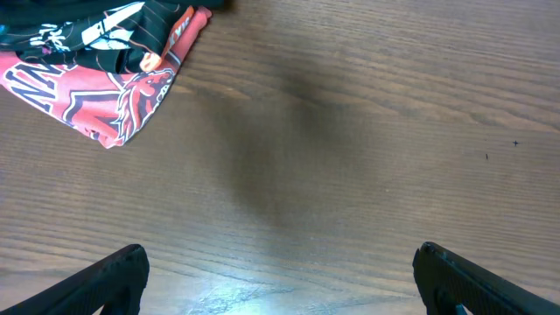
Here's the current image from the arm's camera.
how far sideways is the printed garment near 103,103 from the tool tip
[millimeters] left: 170 millimeters
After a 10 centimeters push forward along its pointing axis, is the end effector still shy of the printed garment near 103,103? yes
